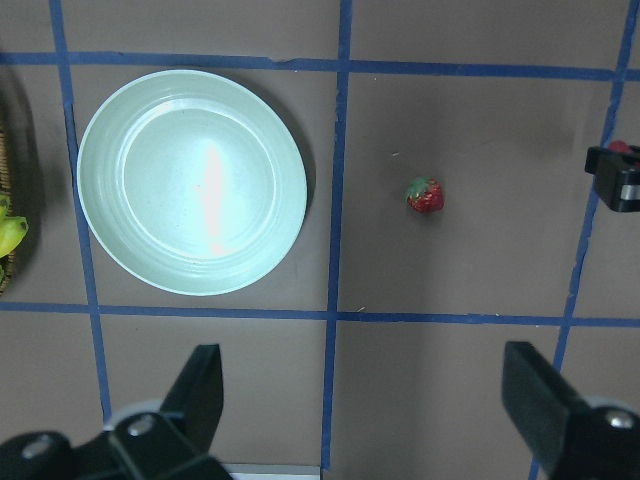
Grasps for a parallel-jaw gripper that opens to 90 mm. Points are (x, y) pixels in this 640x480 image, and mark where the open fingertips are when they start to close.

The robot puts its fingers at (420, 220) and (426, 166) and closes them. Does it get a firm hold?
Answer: Yes

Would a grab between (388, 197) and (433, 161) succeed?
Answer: No

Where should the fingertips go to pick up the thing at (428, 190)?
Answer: [[401, 212], [445, 174]]

